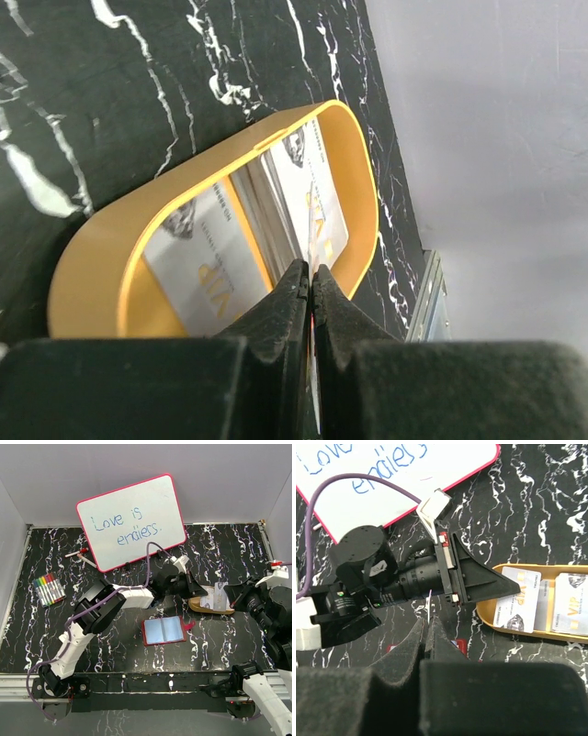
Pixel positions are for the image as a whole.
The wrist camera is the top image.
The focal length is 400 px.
- Does the camera see pixel (329, 74) from a shorter distance than the yellow-orange tray seen at (90, 262)? Write 1 for yes and 0 for no.
- 0
- Does the camera see pixel (111, 206) from a shorter distance than pixel (392, 90)? Write 1 for yes and 0 for no.
- 1
- Does the camera see pixel (2, 26) from a shorter distance than pixel (213, 269)? Write 1 for yes and 0 for no.
- 1
- Does the camera see pixel (75, 56) from a shorter distance than pixel (288, 160)? Write 1 for yes and 0 for no.
- 1
- Not the pixel distance, the real one: how far is the yellow-orange tray seen at (90, 262) from pixel (392, 90)?
- 0.386 meters.
- Could you tell me how far apart pixel (288, 160) and pixel (2, 26) really are?
- 0.116 meters.
